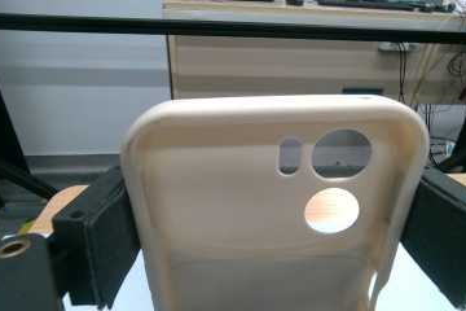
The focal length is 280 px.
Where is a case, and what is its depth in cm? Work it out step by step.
Pixel: (267, 237)
Edge pixels: (132, 202), (409, 202)
Size in pixels = 409 - 132 = 277 px
Physical size: about 7.7 cm
Depth = focal length * physical size / size in pixels = 280 * 7.7 / 277 = 7.8 cm
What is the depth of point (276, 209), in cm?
8.1
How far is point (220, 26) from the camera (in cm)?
85.2
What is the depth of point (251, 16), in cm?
112.6
